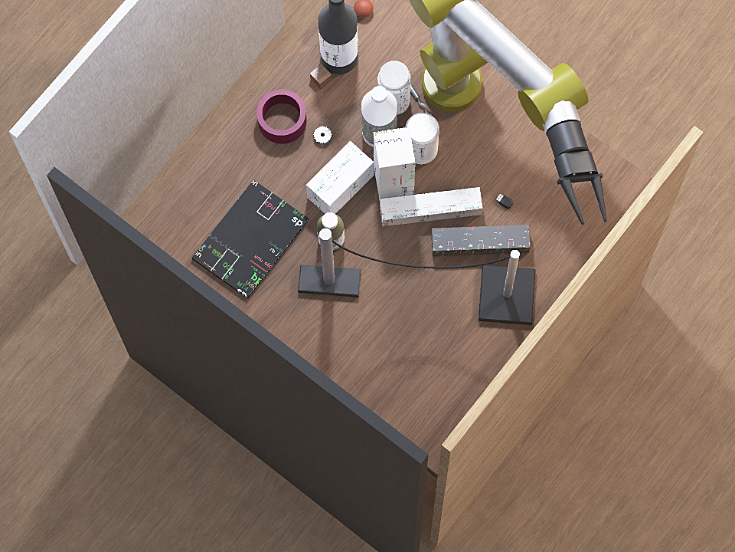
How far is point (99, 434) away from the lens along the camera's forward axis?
4.761 metres

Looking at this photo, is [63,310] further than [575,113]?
Yes

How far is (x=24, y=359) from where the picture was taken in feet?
15.787

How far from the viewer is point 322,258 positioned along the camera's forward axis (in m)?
4.001

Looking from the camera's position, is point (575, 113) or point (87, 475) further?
point (87, 475)

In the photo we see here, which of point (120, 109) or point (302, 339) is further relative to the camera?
point (120, 109)

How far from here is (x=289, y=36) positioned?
5034 mm

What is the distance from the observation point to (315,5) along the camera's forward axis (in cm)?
505.6

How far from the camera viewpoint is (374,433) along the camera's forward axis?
139.22 inches

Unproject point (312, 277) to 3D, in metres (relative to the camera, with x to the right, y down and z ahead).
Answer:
(-0.107, 0.004, 4.161)

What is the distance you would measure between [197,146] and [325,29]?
3.000 feet

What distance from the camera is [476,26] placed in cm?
395.6

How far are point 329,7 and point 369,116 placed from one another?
22.5cm

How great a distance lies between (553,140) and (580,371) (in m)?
0.950

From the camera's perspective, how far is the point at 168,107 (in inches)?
185.42

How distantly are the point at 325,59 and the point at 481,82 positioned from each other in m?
0.314

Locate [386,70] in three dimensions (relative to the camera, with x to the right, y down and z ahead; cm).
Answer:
(3.7, -40.1, 414.8)
